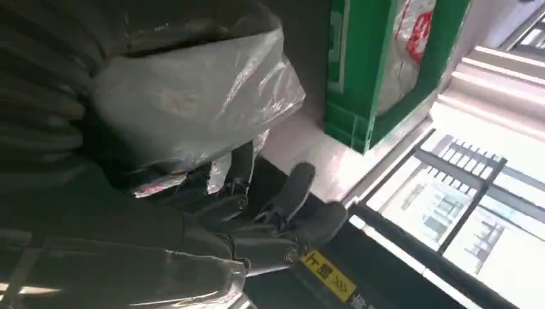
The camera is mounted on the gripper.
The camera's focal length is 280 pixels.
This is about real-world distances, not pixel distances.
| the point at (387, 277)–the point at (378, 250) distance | 30 millimetres |
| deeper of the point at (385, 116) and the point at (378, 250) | the point at (385, 116) |
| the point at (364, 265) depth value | 291 millimetres |
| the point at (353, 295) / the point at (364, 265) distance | 34 millimetres |
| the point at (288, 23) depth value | 316 millimetres |
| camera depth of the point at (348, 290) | 276 millimetres |
